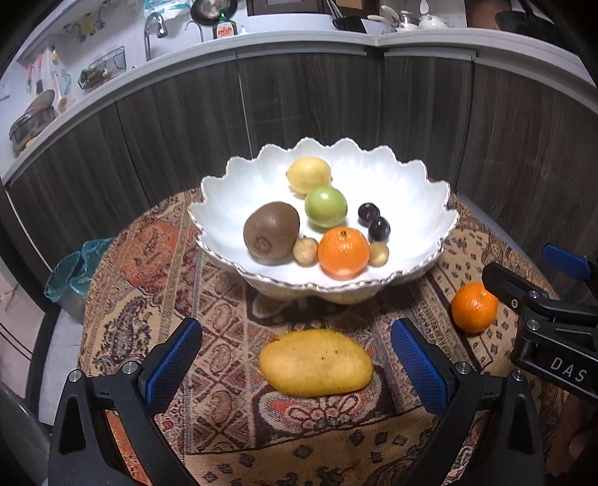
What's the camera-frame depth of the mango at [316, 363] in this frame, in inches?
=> 5.1 in.
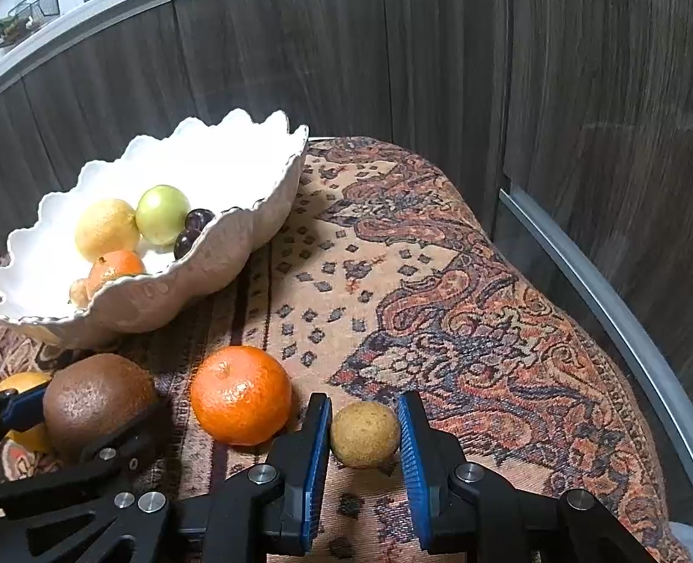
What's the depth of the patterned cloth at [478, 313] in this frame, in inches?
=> 7.6 in.
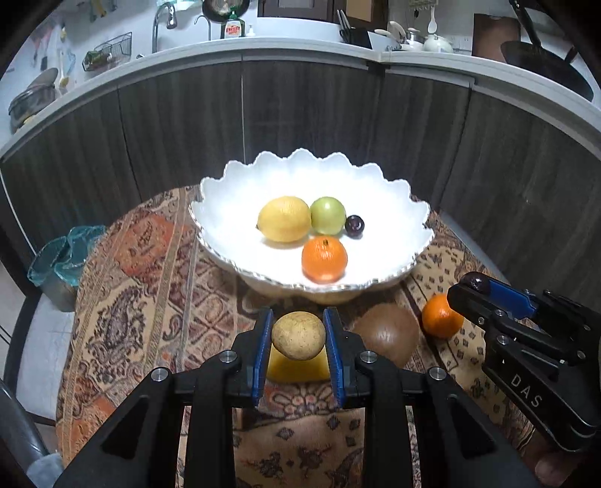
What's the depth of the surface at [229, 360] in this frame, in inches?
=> 2.9 in.
